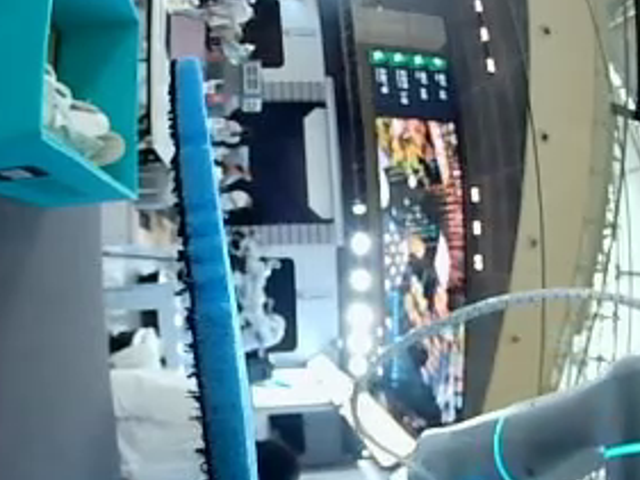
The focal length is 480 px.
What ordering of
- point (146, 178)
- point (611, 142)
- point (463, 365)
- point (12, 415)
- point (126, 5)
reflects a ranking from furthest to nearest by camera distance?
point (463, 365) > point (611, 142) > point (146, 178) > point (126, 5) > point (12, 415)

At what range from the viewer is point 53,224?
650 millimetres

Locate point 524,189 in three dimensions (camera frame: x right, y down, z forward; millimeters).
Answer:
(2465, -686, 5447)

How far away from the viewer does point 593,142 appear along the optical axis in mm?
4807

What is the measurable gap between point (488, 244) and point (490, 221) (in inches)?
12.18

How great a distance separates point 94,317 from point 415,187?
243.68 inches

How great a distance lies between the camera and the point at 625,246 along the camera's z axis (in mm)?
4635

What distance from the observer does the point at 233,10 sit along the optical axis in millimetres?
5050

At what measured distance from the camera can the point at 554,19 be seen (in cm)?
476.6

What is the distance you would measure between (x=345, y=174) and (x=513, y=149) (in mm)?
2364

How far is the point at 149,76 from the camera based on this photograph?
191.6 cm

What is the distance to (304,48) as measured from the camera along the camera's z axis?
685.1 centimetres

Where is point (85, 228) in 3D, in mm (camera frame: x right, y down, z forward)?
(-422, -34, 807)

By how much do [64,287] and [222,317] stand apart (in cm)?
72.3

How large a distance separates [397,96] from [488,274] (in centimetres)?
275.9

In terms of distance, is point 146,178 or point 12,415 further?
point 146,178

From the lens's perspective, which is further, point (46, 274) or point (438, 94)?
point (438, 94)

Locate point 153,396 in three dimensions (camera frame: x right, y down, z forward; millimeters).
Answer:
(-467, 436, 1247)

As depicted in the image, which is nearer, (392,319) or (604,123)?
(604,123)

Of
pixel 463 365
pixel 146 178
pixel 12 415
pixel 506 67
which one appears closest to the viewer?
pixel 12 415

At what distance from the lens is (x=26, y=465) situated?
459mm

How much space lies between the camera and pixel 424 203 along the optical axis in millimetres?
6691

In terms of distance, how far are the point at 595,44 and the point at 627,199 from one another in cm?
171.2
